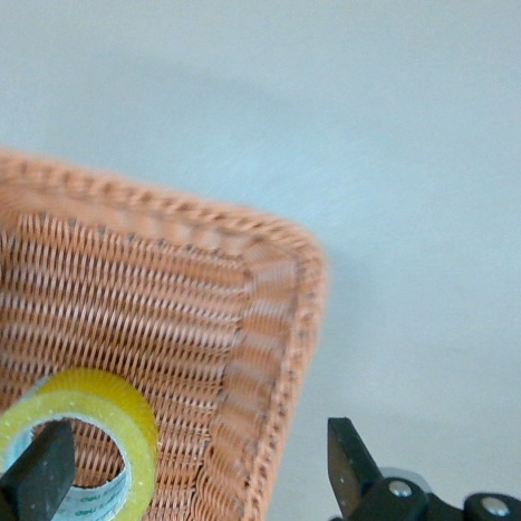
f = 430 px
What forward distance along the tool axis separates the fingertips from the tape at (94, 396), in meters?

approx. 0.086 m

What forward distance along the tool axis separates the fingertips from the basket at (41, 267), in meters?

approx. 0.149 m

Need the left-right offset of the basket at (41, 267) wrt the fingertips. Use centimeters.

left: 12.1 cm

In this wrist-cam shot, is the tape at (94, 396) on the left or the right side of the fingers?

left

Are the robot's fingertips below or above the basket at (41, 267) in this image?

below

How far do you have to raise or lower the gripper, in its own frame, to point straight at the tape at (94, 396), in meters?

down: 0.025 m

